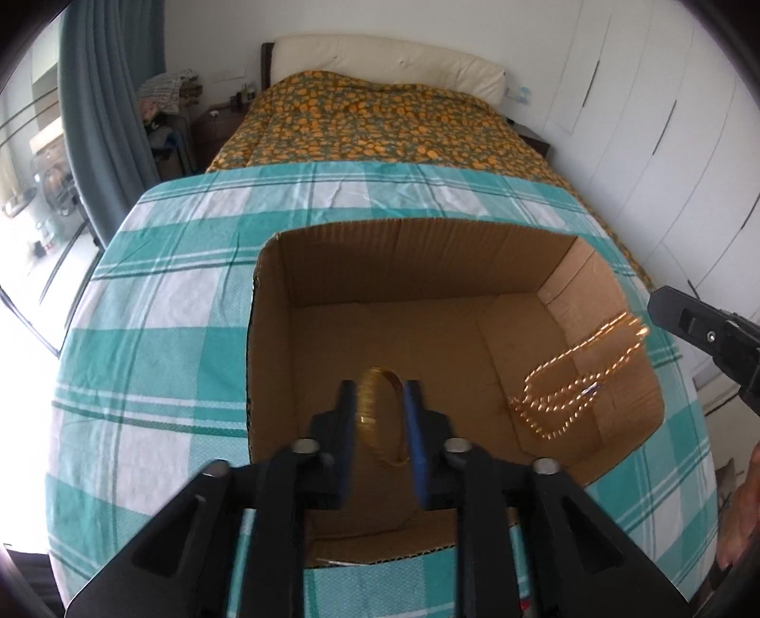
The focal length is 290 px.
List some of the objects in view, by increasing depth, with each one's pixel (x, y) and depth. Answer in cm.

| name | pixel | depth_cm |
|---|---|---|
| gold bead necklace | [573, 399] | 23.2 |
| brown cardboard box | [465, 310] | 27.9 |
| orange floral bedspread | [306, 116] | 130.2 |
| bed with cream headboard | [322, 97] | 133.0 |
| brown wooden nightstand | [209, 134] | 151.6 |
| brown wooden nightstand | [531, 138] | 179.5 |

